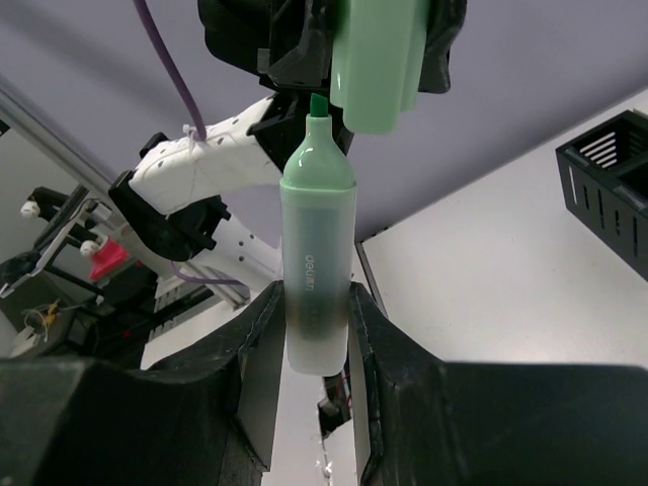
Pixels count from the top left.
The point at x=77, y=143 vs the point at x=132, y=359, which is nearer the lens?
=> the point at x=77, y=143
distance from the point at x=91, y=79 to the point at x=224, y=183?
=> 39.5 centimeters
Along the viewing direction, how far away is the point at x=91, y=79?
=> 59.5 centimeters
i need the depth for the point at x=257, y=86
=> 64.8 centimeters
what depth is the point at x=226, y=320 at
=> 89.6 centimeters
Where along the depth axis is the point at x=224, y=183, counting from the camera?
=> 37.1 centimeters
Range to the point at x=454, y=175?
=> 83.5 centimeters
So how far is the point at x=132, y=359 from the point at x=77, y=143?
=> 201.9 centimeters
